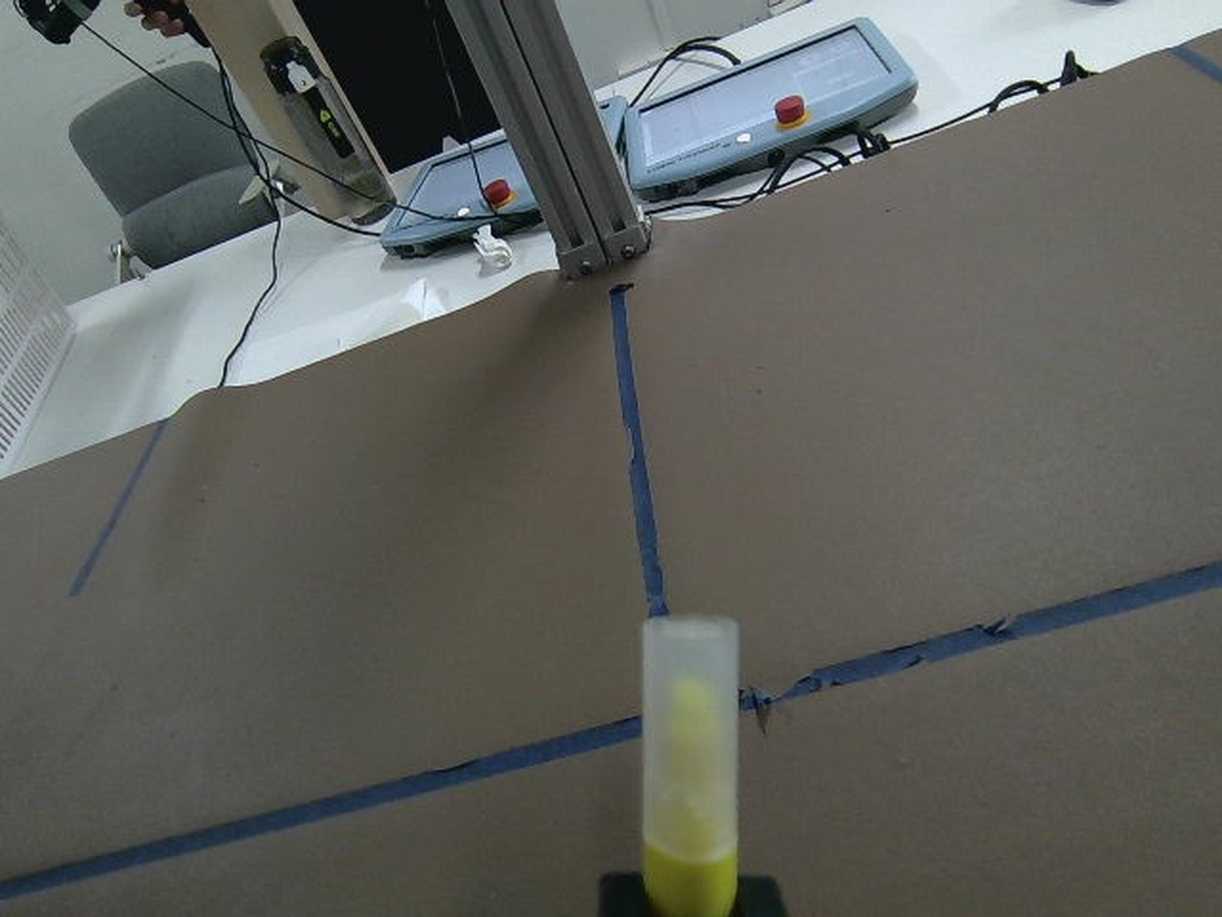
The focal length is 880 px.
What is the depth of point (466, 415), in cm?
57.6
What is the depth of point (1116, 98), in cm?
57.2
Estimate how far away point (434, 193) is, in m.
1.100
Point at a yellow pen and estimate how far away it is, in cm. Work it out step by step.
Location: (690, 717)
Edges: (644, 767), (736, 767)
Apparent span = 736 − 644 = 92 px
True span ≈ 1.4 cm
Distance = focal length × true span / apparent span = 880 × 1.4 / 92 = 13.4 cm
